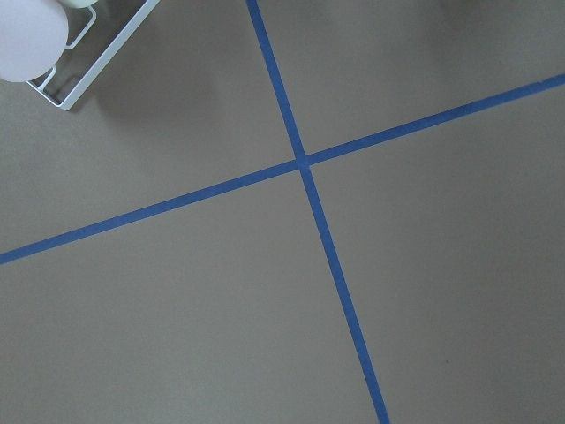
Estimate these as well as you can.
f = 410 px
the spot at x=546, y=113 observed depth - 37.9 centimeters.
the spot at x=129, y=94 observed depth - 39.8 centimeters.
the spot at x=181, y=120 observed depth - 39.5 centimeters.
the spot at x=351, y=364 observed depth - 38.7 centimeters.
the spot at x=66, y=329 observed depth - 40.0 centimeters.
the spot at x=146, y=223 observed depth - 39.6 centimeters.
